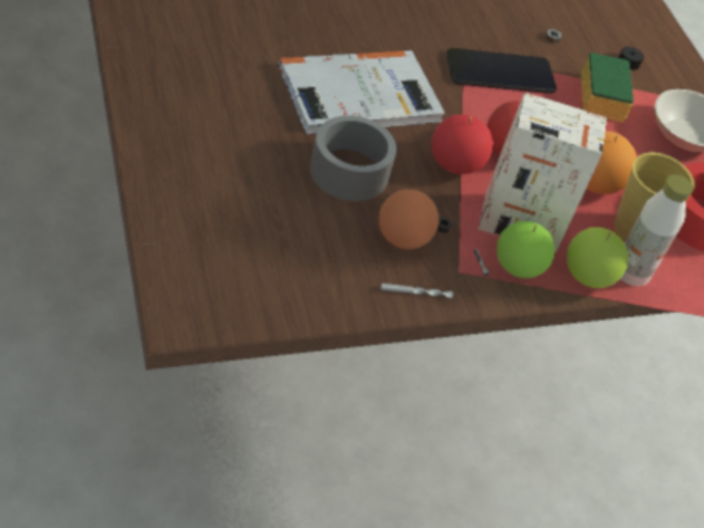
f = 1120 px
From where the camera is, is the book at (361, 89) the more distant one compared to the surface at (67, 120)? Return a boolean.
false
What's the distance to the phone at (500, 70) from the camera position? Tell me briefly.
Approximately 150 cm.
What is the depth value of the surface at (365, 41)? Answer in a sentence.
Its depth is about 150 cm.
